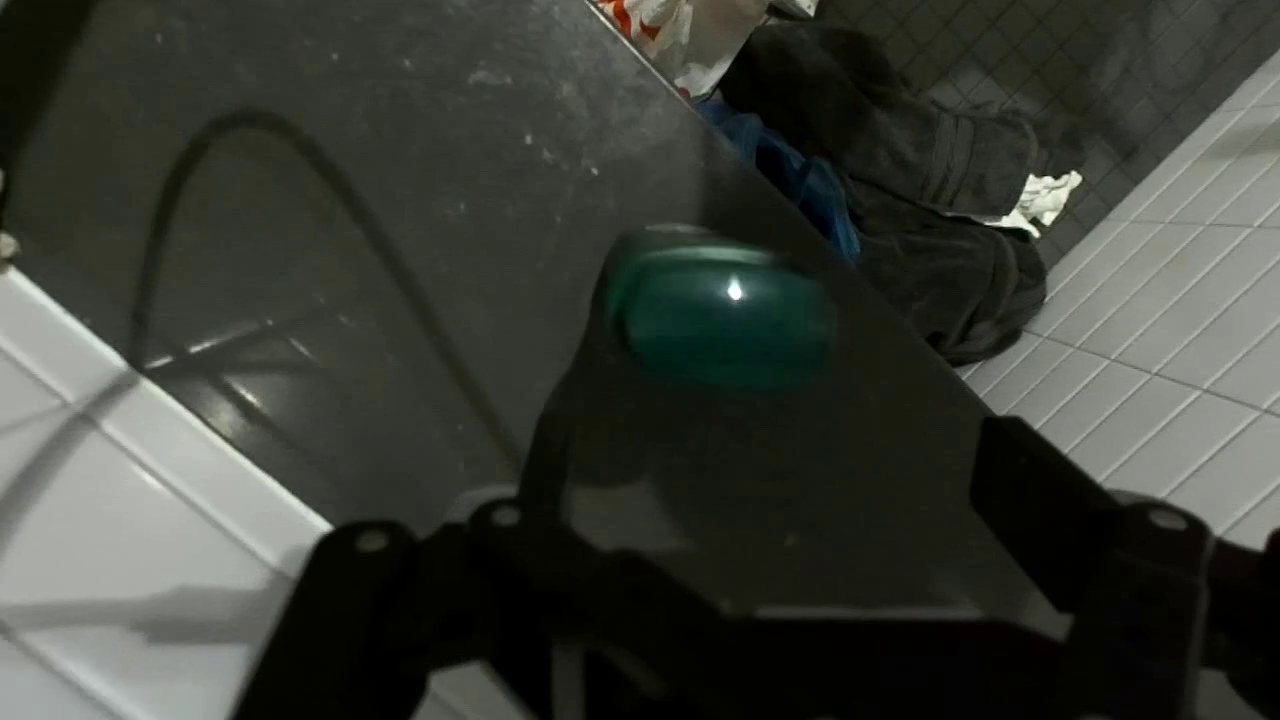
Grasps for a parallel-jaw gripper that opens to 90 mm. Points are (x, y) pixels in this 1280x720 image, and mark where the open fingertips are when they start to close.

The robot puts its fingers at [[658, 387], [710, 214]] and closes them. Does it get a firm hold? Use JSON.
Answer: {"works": true}

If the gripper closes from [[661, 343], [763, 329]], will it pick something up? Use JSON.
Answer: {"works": false, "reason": "too_narrow"}

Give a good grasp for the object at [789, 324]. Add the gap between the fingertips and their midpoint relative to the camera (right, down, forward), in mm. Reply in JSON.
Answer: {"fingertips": [[697, 403], [731, 207]], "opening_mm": 63, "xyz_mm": [23, -16, 229]}

